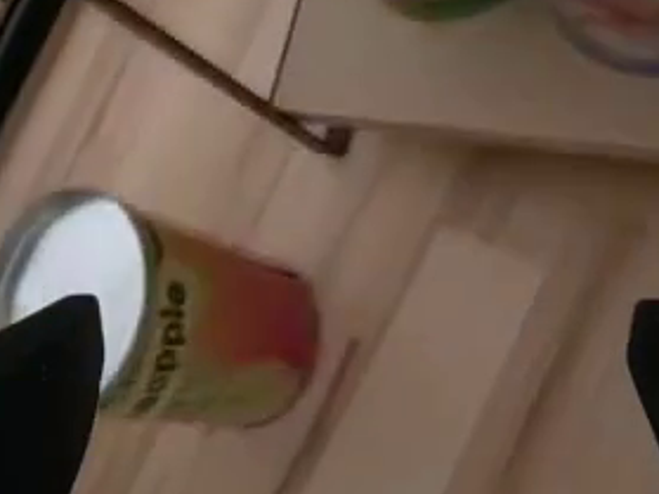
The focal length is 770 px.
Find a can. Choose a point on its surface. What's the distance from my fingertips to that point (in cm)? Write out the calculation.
Where the fingertips would meet: pixel (383, 342), depth ≈ 11.0 cm
Can: pixel (209, 315), depth ≈ 23.2 cm
Ahead = object depth − fingertip depth = 23.2 − 11.0 = 12.2 cm
Right of the fingertips ≈ -4.1 cm
Down from the fingertips ≈ 1.3 cm
Straight-line distance = √(ahead² + right² + down²) = √(12.2² + (-4.1)² + 1.3²) = 12.9 cm
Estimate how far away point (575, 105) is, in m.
0.222
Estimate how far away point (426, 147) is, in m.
0.287
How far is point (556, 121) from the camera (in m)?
0.224
